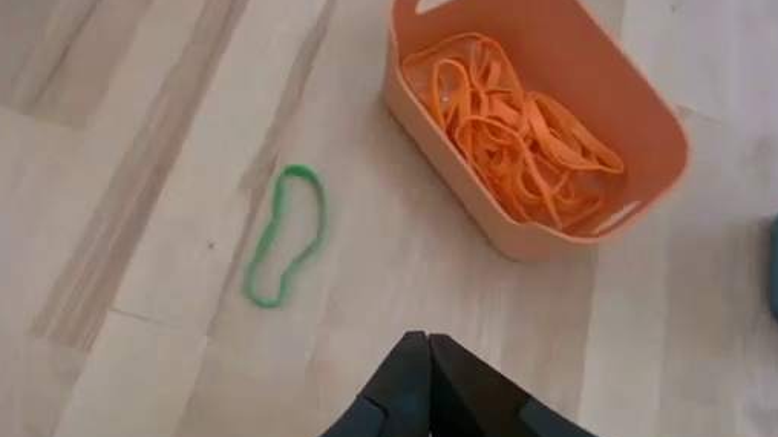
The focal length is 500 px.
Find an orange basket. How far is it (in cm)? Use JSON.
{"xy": [570, 63], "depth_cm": 26.5}
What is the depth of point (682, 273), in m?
0.294
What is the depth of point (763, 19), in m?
0.375
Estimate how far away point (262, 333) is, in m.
0.234
